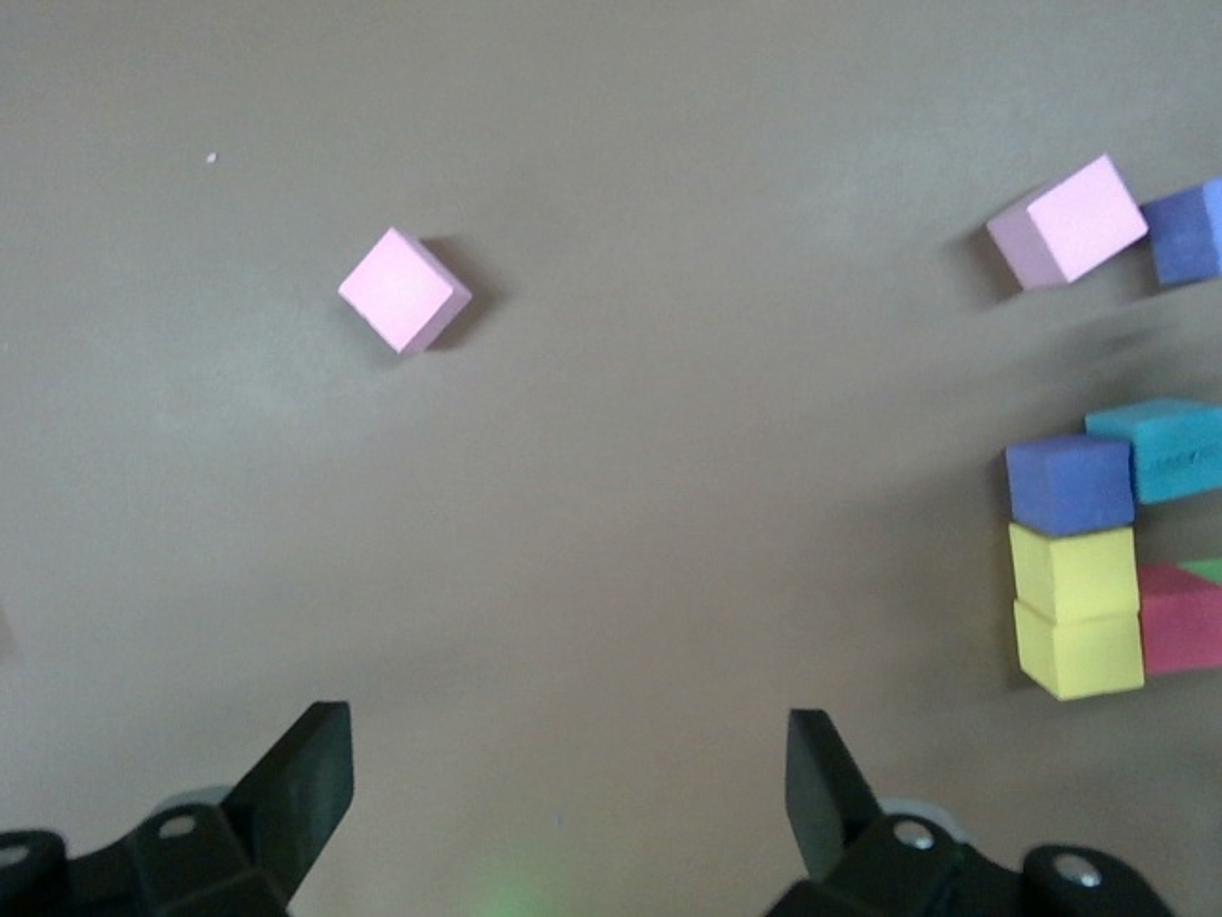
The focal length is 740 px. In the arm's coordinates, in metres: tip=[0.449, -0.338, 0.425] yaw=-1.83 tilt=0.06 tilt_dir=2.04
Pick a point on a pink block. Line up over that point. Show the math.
Pink block: pixel (401, 287)
Spot straight below the gripper: (628, 475)
Offset right in the picture ≈ -0.154 m
Offset up in the picture ≈ 0.144 m
Picture right, in the arm's axes = (cos(yaw), sin(yaw)) = (cos(-1.83), sin(-1.83)) = (-0.256, -0.967)
Picture up, in the arm's axes = (-sin(yaw), cos(yaw)) = (0.967, -0.256)
Move = offset right × picture right + offset up × picture up = -0.154 × (-0.256, -0.967) + 0.144 × (0.967, -0.256) = (0.179, 0.112) m
New position = tip + move = (0.449, -0.338) + (0.179, 0.112) = (0.628, -0.226) m
Length of the move = √(0.179² + 0.112²) = 0.211 m
Already lined up (within 0.02 m)? 0.211 ≥ 0.02, so no
